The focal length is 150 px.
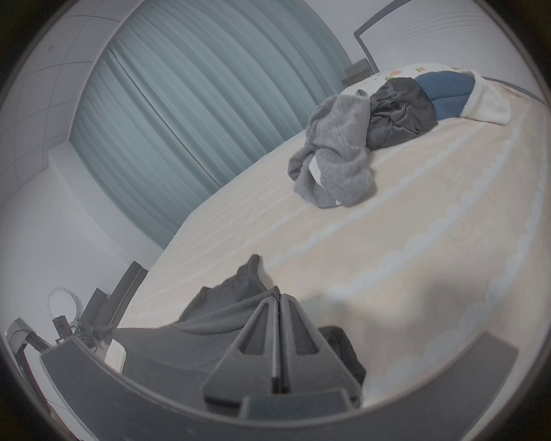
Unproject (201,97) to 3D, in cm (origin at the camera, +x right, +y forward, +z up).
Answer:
(-61.4, 93.2, 101.7)

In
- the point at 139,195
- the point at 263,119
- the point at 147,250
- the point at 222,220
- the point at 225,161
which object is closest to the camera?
the point at 222,220

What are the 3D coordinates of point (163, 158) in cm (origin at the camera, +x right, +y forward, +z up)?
(-112.8, 122.1, 62.5)

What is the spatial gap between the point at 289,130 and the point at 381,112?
43.25 inches

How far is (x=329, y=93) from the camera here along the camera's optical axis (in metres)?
1.016

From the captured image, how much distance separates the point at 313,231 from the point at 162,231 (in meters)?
2.328

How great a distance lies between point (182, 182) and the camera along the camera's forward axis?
138.4 centimetres

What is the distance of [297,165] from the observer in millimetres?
319

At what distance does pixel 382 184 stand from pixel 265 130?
1.216 meters

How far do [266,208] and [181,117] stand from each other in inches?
54.13

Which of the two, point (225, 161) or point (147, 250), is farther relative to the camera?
point (147, 250)

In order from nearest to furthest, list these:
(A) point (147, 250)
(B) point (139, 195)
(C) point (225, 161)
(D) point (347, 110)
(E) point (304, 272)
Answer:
(E) point (304, 272) < (D) point (347, 110) < (C) point (225, 161) < (B) point (139, 195) < (A) point (147, 250)

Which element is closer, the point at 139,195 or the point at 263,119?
the point at 263,119

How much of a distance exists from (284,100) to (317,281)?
1347 millimetres

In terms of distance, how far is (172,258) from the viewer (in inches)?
22.82

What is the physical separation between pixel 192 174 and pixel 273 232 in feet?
4.734

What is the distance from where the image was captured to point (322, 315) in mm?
115

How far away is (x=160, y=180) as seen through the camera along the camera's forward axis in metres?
1.354

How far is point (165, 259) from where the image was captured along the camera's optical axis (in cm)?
66.9

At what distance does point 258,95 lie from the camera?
0.968 meters

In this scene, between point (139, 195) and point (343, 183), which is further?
point (139, 195)

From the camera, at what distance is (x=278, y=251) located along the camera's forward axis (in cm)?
20.9

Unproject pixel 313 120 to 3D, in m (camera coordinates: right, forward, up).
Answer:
(0.069, 0.233, 0.181)
